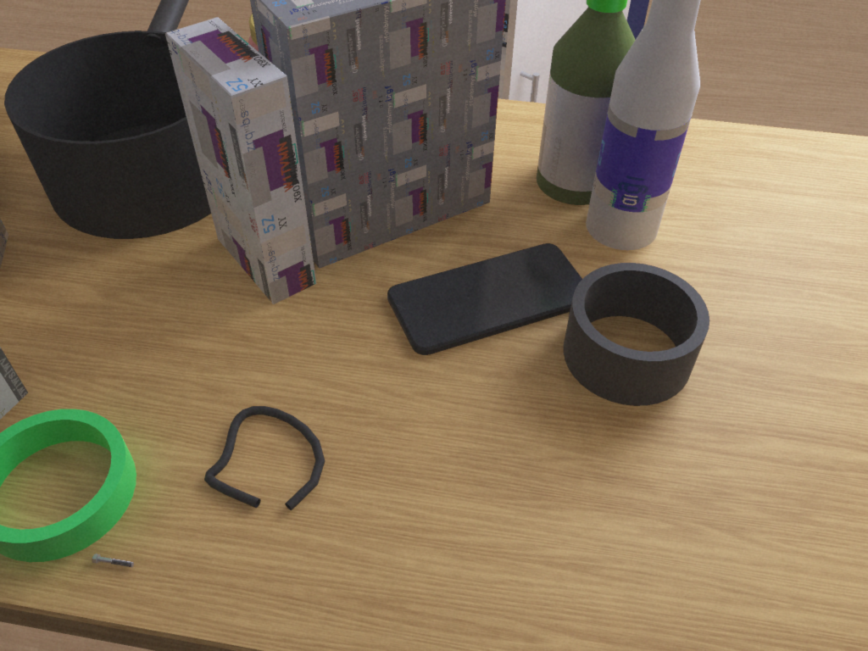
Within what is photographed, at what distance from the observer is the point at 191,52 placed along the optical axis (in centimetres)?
49.9

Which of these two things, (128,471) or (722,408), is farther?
(722,408)

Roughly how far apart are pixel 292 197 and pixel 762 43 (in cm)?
257.3

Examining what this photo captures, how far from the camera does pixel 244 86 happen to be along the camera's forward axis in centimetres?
47.2

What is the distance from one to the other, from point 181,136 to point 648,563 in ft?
1.480

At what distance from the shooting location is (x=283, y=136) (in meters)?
0.508

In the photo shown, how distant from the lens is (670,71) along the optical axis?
0.534 meters

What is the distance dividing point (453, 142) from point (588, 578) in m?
0.338

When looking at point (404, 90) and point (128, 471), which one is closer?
point (128, 471)

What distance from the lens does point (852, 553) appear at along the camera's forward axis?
467 mm

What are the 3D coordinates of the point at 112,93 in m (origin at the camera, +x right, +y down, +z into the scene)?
(-0.294, -0.212, 0.720)

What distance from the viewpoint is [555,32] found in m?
1.333

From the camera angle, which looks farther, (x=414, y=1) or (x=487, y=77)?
(x=487, y=77)

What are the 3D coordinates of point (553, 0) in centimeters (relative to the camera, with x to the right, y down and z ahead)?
(19.5, -52.8, 127.8)

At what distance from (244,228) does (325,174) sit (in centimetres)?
7.1

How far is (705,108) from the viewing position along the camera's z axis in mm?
2382

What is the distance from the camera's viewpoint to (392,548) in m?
0.467
